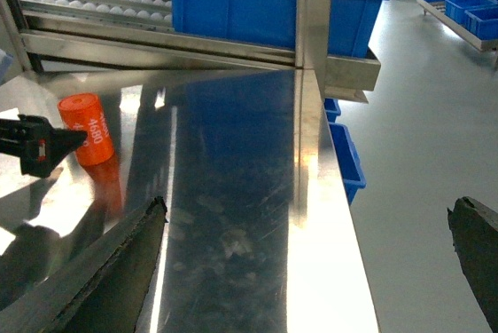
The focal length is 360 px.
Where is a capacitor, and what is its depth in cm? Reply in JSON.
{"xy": [95, 145], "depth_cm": 45.0}
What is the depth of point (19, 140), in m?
0.357
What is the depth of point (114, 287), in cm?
7.7
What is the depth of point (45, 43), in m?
0.742
